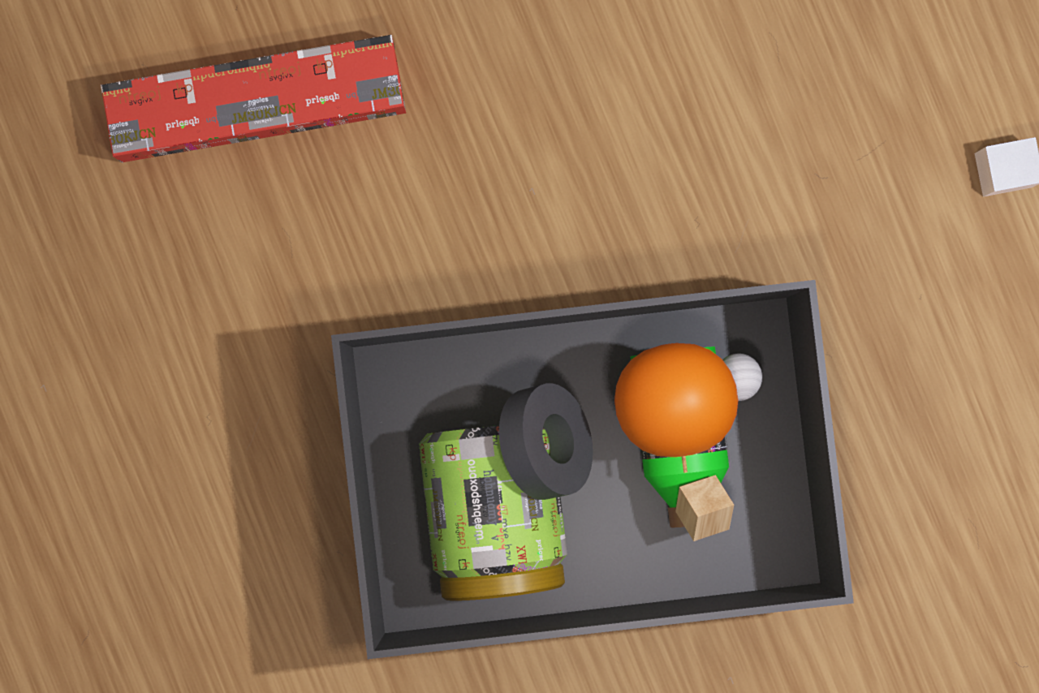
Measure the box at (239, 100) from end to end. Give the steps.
Physical size ≈ 19.4 cm
Edges: (107, 124), (399, 73)
Size in the image = √((399 − 107)² + (124 − 73)²) = 296 px
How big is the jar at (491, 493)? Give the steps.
Physical size ≈ 10.7 cm
Edges: (484, 427), (504, 596)
Size in the image = √((504 − 484)² + (596 − 427)²) = 170 px
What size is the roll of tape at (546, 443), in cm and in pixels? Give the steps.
Physical size ≈ 7.0 cm
Edges: (532, 387), (559, 496)
Size in the image = √((559 − 532)² + (496 − 387)²) = 112 px
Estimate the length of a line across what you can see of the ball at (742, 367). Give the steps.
Physical size ≈ 2.8 cm
Edges: (737, 353), (753, 394)
Size in the image = √((753 − 737)² + (394 − 353)²) = 44 px
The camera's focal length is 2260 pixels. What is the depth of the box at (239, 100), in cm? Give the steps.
Depth = focal length × physical size ÷ size in the image = 2260 × 19.4 ÷ 296 = 148.1 cm
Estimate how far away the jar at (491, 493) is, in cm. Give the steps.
Depth = focal length × physical size ÷ size in the image = 2260 × 10.7 ÷ 170 = 142.2 cm
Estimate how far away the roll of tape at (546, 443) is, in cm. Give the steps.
Depth = focal length × physical size ÷ size in the image = 2260 × 7.0 ÷ 112 = 141.2 cm
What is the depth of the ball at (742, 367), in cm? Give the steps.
Depth = focal length × physical size ÷ size in the image = 2260 × 2.8 ÷ 44 = 143.8 cm
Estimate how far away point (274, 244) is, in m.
1.511
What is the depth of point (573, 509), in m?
1.502
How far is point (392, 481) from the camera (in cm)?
150.3
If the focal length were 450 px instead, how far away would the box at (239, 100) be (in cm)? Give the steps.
Depth = focal length × physical size ÷ size in the image = 450 × 19.4 ÷ 296 = 29.5 cm
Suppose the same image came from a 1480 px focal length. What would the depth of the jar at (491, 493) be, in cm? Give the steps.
Depth = focal length × physical size ÷ size in the image = 1480 × 10.7 ÷ 170 = 93.2 cm
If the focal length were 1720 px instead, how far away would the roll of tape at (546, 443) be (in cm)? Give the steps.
Depth = focal length × physical size ÷ size in the image = 1720 × 7.0 ÷ 112 = 107.5 cm
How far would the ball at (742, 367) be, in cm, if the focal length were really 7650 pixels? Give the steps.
Depth = focal length × physical size ÷ size in the image = 7650 × 2.8 ÷ 44 = 486.8 cm
